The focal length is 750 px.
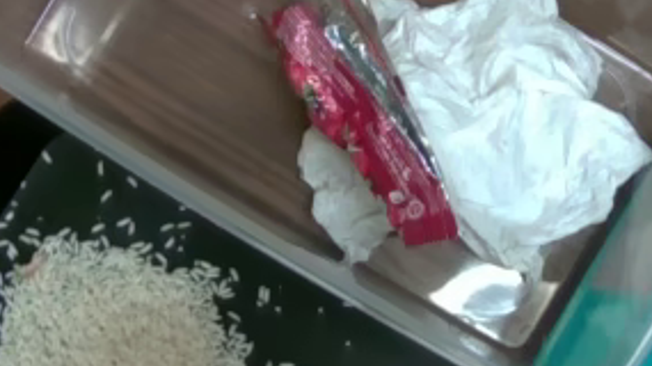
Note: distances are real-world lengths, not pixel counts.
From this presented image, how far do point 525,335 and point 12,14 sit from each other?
290 mm

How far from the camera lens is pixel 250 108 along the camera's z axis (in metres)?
0.377

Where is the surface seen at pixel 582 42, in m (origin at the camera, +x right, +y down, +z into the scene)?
(0.121, -0.066, 0.343)

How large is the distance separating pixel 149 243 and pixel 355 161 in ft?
0.374

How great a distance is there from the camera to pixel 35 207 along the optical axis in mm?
371

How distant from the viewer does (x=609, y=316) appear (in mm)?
302

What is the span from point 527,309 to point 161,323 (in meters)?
0.177

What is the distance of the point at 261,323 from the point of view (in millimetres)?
362

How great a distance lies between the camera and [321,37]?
32.7 cm

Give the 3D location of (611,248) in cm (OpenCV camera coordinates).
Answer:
(13.6, 3.1, 34.1)

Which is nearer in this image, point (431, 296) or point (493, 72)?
point (493, 72)

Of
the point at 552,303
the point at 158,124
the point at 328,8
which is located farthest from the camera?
the point at 158,124

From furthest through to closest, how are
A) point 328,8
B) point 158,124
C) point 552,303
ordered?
point 158,124, point 552,303, point 328,8

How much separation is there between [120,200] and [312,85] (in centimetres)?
11.4

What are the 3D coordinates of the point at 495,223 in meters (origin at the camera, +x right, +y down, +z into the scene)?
(0.078, 0.019, 0.338)

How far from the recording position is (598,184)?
338mm

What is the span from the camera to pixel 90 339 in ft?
1.187

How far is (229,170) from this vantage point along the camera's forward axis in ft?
1.227

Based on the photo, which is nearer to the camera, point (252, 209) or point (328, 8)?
point (328, 8)

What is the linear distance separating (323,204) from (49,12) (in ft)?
0.549

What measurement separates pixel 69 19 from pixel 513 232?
0.241 metres

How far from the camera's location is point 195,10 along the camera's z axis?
383mm

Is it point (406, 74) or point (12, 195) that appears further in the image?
point (12, 195)
